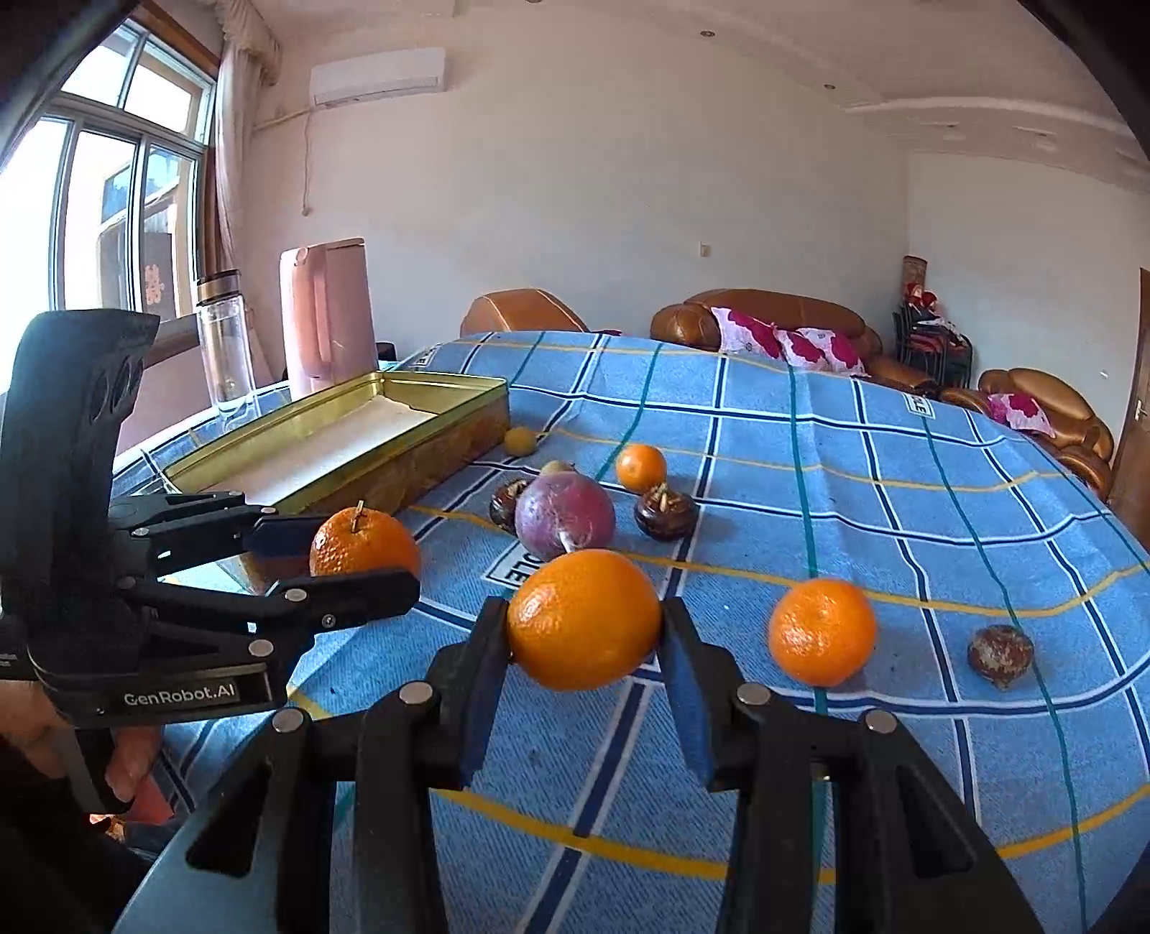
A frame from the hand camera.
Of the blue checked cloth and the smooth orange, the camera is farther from the blue checked cloth.
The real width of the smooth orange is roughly 3.8 cm.
